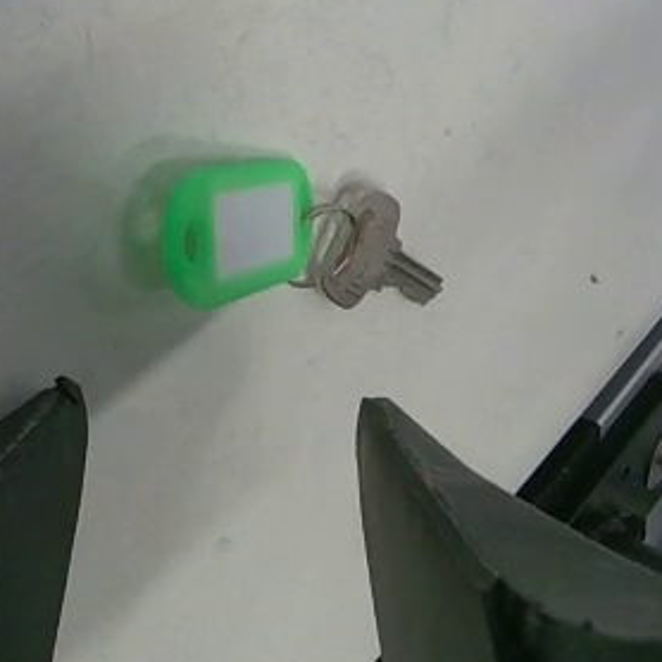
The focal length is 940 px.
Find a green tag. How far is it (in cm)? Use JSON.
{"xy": [236, 239], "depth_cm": 15.6}
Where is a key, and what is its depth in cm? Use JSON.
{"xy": [375, 263], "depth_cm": 20.0}
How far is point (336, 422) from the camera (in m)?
0.21
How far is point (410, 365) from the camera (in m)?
0.23
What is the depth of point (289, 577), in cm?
22.0
